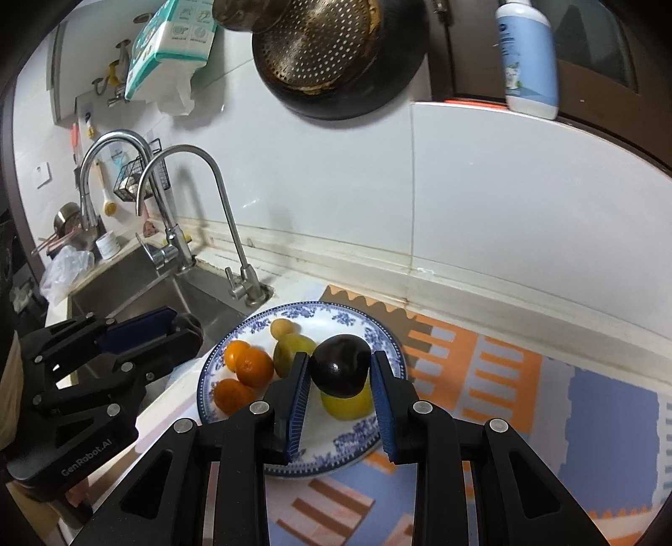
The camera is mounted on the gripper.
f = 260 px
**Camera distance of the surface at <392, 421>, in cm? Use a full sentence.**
The range from the camera to the surface at <392, 421> is 7.4 centimeters.

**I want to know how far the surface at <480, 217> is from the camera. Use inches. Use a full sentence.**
The distance from the camera to the surface at <480, 217> is 9.3 inches.

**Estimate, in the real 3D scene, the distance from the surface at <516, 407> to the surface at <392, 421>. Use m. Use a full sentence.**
In the real scene, the surface at <516, 407> and the surface at <392, 421> are separated by 0.208 meters, point to point.

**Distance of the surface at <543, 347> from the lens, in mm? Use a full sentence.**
The camera sees the surface at <543, 347> at a depth of 236 millimeters.

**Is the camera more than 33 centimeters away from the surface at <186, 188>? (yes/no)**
yes

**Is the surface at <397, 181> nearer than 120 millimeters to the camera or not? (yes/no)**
no

